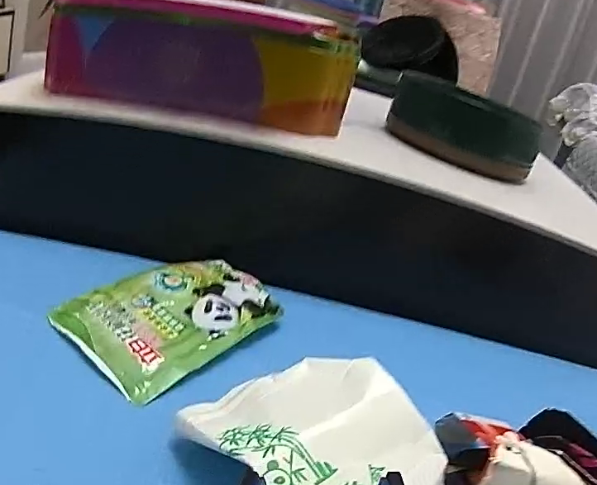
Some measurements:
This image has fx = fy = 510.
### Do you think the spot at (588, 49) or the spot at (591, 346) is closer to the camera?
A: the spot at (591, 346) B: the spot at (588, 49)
A

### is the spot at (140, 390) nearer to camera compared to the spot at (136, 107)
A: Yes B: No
A

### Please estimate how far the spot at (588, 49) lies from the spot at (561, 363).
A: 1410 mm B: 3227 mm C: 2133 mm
C

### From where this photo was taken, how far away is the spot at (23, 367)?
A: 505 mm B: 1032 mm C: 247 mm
C

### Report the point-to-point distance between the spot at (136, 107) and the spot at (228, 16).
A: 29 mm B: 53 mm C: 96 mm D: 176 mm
C

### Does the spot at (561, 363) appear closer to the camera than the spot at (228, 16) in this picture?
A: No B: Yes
A

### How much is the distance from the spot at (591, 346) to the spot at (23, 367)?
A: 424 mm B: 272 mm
A

